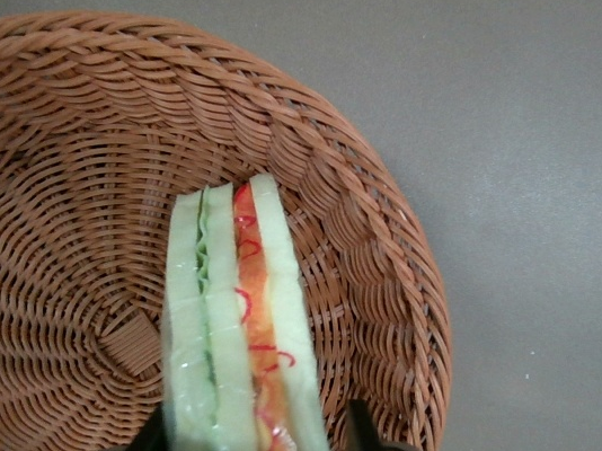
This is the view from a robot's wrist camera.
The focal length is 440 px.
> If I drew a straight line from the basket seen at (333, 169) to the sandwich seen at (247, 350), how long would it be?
approx 0.084 metres
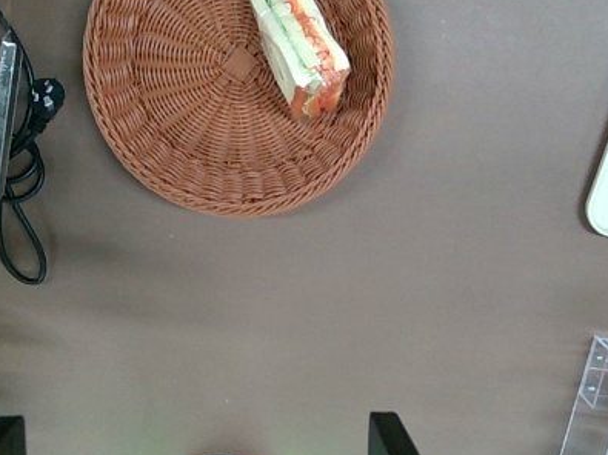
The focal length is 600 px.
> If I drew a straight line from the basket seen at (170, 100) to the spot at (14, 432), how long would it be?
approx 0.499 metres
